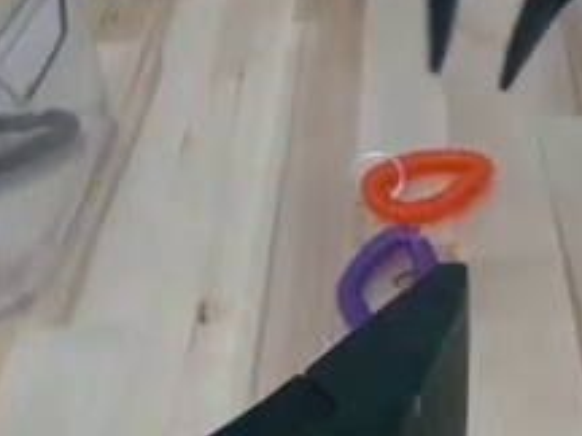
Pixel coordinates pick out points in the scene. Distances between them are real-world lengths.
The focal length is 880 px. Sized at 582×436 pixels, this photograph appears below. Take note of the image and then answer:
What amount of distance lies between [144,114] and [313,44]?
4.00 inches

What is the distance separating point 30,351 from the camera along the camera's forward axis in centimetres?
38.3

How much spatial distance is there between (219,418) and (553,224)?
0.157m

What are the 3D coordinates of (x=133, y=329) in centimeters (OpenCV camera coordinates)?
(-6.0, 4.4, 38.0)

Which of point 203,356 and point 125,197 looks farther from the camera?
point 125,197

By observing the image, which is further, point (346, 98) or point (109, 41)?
point (109, 41)

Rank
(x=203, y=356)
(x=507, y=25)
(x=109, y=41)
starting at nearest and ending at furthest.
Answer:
(x=203, y=356) < (x=507, y=25) < (x=109, y=41)

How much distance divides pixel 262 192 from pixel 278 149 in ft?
0.101

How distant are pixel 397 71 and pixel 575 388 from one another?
0.226m

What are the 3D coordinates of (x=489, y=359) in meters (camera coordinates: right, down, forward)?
(0.075, 0.054, 0.328)

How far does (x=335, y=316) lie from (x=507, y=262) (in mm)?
74

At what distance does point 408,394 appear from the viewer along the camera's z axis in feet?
0.235

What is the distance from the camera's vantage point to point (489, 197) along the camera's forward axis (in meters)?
0.391

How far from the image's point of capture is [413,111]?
448 mm

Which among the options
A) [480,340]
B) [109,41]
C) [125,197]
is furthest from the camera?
[109,41]

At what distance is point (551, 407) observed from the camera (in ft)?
1.006

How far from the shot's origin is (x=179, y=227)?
419 millimetres

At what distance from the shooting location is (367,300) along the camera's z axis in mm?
361

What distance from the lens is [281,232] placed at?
0.403m

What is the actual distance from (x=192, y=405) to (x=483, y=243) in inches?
5.19

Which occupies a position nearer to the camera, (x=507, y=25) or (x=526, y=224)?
(x=526, y=224)

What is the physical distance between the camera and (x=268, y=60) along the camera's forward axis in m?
0.510

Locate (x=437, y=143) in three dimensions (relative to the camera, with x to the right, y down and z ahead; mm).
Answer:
(72, -36, 426)
